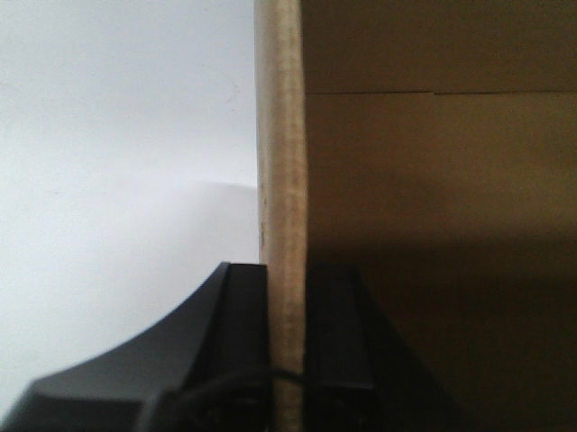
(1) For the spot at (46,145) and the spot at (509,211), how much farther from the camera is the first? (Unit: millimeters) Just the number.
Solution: 59
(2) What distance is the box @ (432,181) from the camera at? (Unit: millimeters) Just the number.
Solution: 345
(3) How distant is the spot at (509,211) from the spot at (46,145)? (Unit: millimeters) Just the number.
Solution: 388
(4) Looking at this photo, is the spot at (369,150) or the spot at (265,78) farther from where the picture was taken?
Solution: spot at (369,150)
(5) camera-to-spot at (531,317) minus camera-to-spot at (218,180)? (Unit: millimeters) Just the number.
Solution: -56
